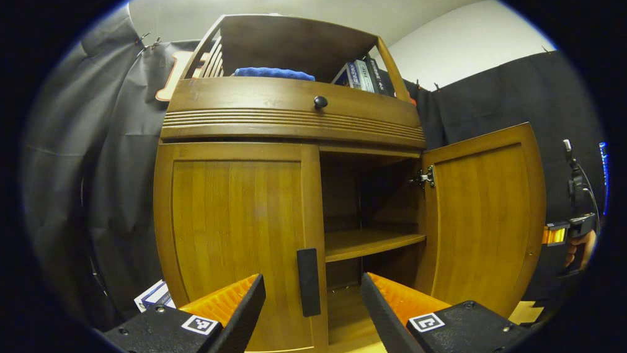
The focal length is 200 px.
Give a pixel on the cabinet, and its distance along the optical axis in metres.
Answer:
[293, 120], 0.313 metres

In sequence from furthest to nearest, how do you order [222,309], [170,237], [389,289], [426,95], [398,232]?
[426,95], [398,232], [170,237], [389,289], [222,309]

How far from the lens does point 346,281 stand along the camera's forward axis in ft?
2.148

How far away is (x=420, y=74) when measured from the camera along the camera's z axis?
120.3 centimetres

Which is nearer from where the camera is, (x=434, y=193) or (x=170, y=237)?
(x=170, y=237)

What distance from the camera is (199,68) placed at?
592mm

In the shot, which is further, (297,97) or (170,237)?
(297,97)

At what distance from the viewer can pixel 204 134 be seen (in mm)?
264

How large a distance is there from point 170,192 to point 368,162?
407mm

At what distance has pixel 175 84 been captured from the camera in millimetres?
542

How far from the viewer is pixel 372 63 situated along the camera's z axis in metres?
0.545

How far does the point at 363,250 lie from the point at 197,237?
26.8cm

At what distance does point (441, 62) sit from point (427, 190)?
129.8cm

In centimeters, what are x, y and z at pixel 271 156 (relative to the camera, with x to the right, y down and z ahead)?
(-6.2, -3.5, 29.3)

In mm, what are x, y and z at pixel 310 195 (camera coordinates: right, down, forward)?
(-5, 32, 299)

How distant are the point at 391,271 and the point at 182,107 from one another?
68.5cm

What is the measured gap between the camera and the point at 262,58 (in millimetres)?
621

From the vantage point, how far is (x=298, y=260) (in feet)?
0.811
